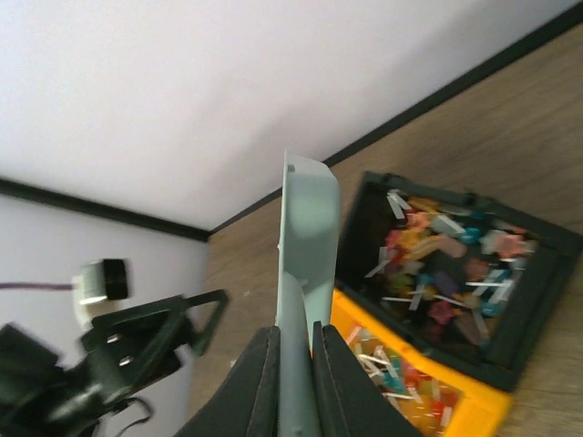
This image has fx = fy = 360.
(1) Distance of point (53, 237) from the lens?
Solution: About 74.4 cm
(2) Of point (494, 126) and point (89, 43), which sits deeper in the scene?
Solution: Point (89, 43)
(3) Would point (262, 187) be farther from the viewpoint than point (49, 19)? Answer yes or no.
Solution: Yes
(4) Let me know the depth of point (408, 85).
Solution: About 42.7 cm
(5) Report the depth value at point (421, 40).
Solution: About 37.0 cm
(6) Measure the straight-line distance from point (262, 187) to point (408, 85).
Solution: About 34.2 cm
